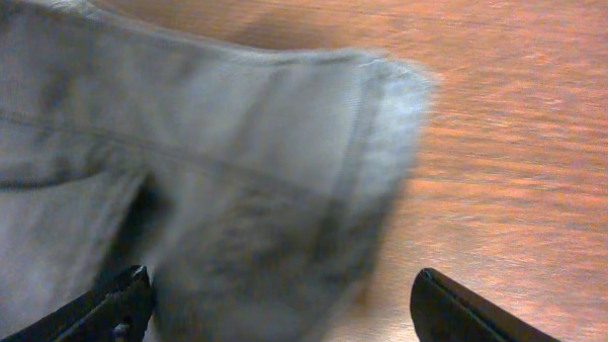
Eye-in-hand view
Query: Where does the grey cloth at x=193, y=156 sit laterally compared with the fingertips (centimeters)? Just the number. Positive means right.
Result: -3.5
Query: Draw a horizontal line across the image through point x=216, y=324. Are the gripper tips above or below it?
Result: above
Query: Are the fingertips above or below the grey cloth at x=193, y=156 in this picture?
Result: below
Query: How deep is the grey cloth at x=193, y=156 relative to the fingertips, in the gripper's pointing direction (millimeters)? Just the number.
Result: 48
